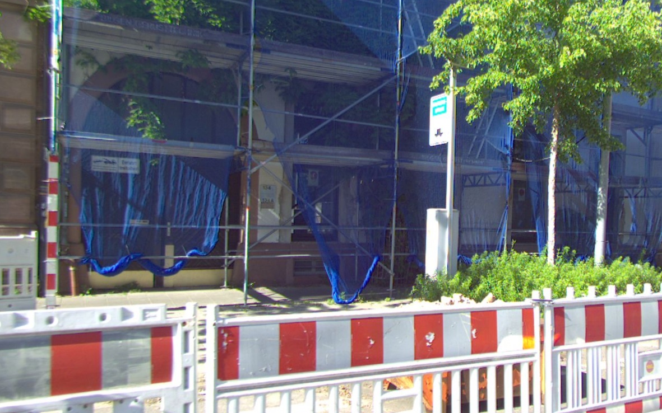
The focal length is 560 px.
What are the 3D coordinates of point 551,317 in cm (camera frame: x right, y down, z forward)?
(307, 148, 744)

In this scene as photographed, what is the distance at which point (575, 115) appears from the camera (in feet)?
30.4

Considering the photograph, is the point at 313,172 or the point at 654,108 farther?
the point at 654,108

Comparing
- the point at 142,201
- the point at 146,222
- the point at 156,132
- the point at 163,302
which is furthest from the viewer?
the point at 146,222

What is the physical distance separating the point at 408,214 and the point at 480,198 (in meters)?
2.75

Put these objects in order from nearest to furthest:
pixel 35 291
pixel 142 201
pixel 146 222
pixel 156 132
pixel 35 291
pixel 142 201
pixel 156 132
pixel 146 222

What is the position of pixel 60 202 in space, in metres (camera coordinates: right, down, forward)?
(-4.20, -0.05, 9.11)

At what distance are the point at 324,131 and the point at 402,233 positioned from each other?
2.46 metres

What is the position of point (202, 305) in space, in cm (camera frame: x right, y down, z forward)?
(-190, 143, 848)

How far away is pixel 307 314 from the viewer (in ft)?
26.6

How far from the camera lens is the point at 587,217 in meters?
13.2

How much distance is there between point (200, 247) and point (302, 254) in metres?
2.72

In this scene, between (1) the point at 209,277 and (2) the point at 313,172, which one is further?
(1) the point at 209,277

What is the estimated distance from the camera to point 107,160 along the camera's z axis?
31.5 feet

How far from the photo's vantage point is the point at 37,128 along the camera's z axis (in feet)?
29.6

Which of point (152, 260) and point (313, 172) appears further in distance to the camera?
point (313, 172)

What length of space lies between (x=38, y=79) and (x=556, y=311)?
839 centimetres

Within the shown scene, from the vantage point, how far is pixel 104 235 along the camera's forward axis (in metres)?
7.84

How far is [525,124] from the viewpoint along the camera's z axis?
39.4 feet

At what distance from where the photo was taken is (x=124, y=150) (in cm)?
969

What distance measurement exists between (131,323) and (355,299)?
3.54 meters

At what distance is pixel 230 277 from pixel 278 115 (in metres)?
3.04

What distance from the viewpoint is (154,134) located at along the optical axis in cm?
897
